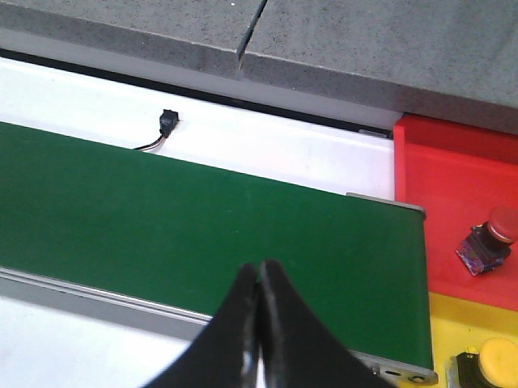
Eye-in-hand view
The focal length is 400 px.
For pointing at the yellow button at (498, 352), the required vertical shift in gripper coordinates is down.
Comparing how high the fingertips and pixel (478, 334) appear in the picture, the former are higher.
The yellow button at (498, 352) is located 28 cm from the end effector's fingertips.
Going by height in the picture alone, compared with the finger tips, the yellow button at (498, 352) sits lower.
